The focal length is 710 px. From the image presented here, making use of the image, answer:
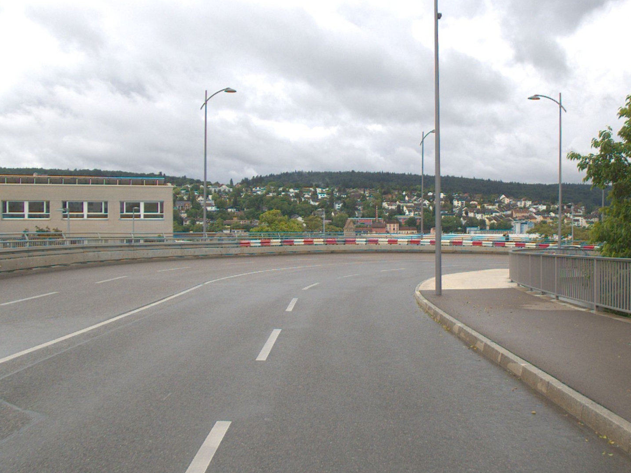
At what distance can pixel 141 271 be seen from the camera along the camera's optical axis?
2641cm

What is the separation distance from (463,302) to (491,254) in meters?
39.4

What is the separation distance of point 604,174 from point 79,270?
18943 millimetres

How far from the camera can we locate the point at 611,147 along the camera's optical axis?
1343 centimetres

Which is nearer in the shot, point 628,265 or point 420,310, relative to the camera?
point 628,265

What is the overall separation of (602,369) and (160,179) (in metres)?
63.6

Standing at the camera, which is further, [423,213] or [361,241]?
[423,213]

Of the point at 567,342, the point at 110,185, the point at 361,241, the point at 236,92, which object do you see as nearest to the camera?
the point at 567,342

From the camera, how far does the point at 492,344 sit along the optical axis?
31.4ft

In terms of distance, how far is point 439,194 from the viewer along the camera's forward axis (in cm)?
1822

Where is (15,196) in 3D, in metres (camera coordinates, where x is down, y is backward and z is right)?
(-3.39, -64.20, -26.80)

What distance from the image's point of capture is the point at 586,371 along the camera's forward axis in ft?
24.4

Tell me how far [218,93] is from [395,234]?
18431mm

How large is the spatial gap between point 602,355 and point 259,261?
28047 mm

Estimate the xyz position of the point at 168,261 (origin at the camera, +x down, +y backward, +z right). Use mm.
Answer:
(1120, -33415, -6871)

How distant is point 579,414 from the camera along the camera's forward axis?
6136 millimetres

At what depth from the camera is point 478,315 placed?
42.7ft

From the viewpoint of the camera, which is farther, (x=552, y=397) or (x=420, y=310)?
(x=420, y=310)

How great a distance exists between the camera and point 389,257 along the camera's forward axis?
44.3 meters

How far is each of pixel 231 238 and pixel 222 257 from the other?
1618 millimetres

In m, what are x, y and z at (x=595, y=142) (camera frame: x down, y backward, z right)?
(-1.74, -13.54, 5.42)

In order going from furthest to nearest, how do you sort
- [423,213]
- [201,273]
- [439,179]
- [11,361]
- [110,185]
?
1. [110,185]
2. [423,213]
3. [201,273]
4. [439,179]
5. [11,361]

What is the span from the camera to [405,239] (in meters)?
51.0
